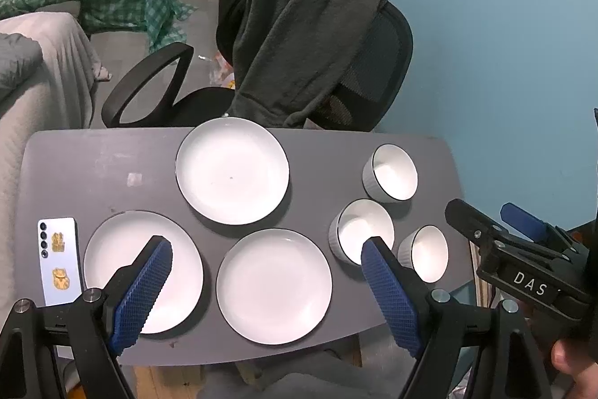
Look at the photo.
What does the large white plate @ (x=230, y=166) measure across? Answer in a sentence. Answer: The large white plate @ (x=230, y=166) is approximately 165 mm in width.
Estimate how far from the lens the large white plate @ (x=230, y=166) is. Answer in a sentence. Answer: In camera coordinates, the large white plate @ (x=230, y=166) has a depth of 415 mm.
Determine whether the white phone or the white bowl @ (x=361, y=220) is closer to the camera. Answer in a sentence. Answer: Of the white phone and the white bowl @ (x=361, y=220), the one in front from the camera's view is the white phone.
